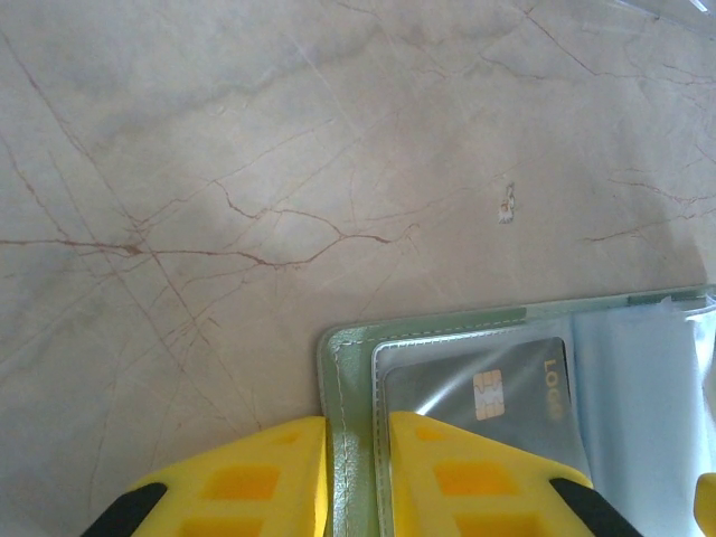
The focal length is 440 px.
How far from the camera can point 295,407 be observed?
9.1cm

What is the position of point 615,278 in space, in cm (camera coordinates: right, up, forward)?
(8.2, -0.3, 13.6)

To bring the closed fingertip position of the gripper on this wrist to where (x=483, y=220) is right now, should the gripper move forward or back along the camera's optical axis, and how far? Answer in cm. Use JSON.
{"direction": "forward", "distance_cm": 1.9}

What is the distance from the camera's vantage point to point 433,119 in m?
0.104

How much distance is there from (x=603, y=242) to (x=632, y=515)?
0.279ft

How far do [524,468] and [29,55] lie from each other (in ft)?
0.330

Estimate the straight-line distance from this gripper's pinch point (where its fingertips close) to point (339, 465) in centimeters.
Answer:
0.7

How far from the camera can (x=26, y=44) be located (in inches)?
2.73

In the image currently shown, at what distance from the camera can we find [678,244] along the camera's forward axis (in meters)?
0.151

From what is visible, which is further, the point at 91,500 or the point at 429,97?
the point at 429,97

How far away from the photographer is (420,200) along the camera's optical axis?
0.103 m

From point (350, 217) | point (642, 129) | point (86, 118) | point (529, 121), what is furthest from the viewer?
point (642, 129)

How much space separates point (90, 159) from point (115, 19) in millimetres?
25

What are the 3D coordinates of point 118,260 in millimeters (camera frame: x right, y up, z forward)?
(-41, 2, 76)

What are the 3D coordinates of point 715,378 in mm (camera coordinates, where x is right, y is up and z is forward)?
(130, -39, 155)

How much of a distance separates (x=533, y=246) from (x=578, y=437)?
2.22 inches

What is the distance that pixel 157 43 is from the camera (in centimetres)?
7.8

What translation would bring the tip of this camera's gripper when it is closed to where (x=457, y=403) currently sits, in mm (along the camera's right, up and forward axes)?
(24, 3, 12)

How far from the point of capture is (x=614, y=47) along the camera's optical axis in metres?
0.134

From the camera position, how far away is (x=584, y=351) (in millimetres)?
127

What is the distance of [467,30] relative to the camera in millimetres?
108

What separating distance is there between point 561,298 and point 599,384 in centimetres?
2.9

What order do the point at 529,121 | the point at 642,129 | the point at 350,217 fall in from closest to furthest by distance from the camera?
the point at 350,217 < the point at 529,121 < the point at 642,129

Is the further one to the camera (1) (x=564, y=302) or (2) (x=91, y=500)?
(1) (x=564, y=302)

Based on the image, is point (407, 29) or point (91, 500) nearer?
point (91, 500)

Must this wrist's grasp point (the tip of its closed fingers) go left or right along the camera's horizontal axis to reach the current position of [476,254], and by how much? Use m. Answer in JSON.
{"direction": "right", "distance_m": 0.031}

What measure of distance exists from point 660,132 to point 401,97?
4.02 inches
